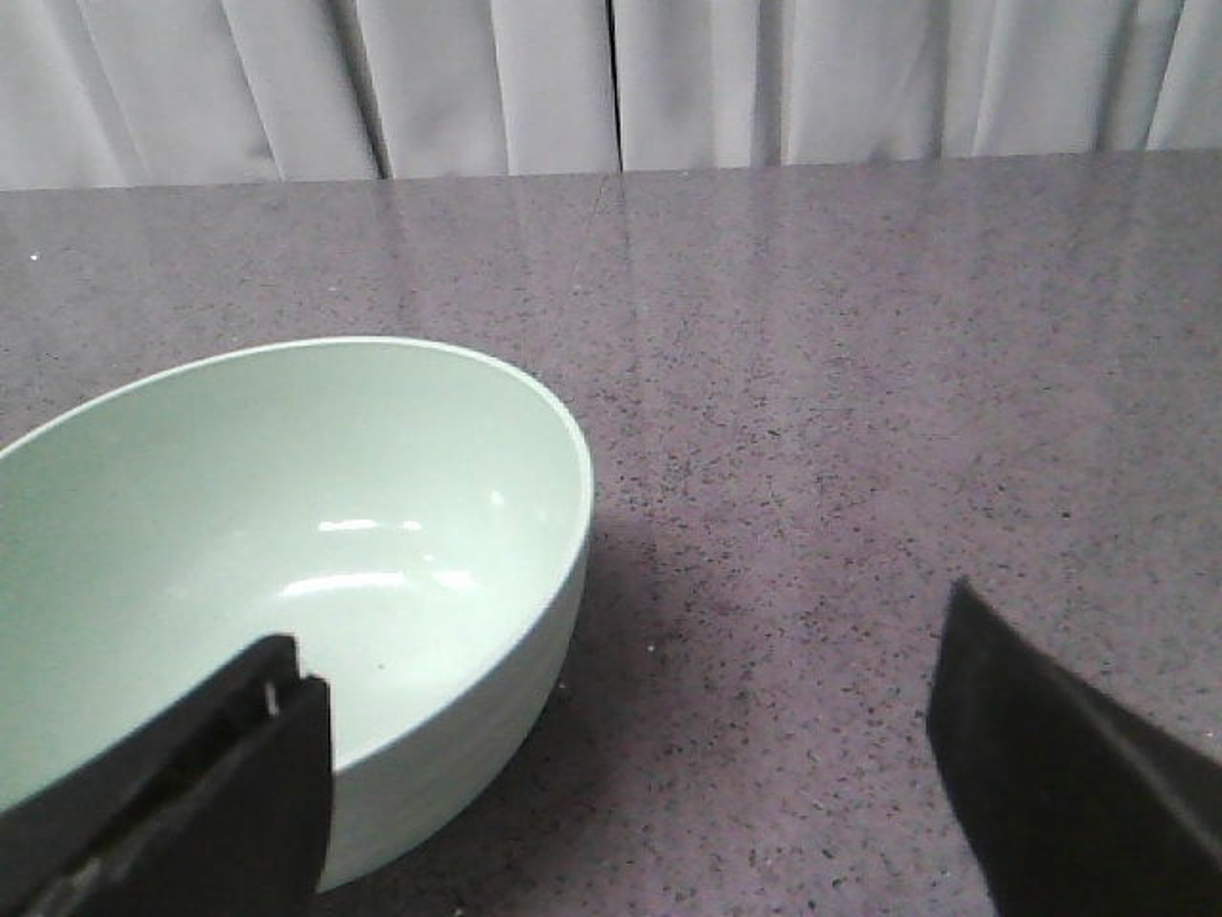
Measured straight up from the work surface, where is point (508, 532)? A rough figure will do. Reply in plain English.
It's 4cm up.
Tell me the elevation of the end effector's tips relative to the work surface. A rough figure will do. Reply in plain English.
I'd estimate 17cm.
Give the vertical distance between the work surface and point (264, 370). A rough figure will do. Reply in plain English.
Its height is 9cm.
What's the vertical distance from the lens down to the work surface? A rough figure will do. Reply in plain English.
It's 26cm up.
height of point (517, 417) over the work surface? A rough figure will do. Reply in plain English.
Its height is 9cm.
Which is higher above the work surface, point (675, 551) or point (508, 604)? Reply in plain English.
It's point (508, 604).
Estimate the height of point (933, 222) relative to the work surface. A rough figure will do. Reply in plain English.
It's 0cm up.
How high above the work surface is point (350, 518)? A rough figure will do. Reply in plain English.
Its height is 3cm.
